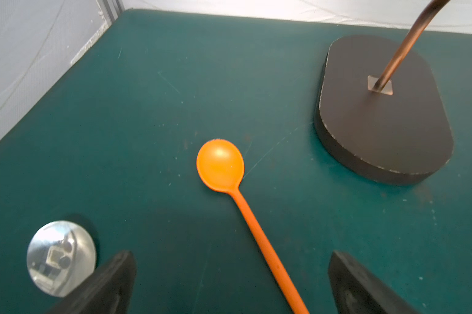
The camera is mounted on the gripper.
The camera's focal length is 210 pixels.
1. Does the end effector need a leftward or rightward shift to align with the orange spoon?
Left
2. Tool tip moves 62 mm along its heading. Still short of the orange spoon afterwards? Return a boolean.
True
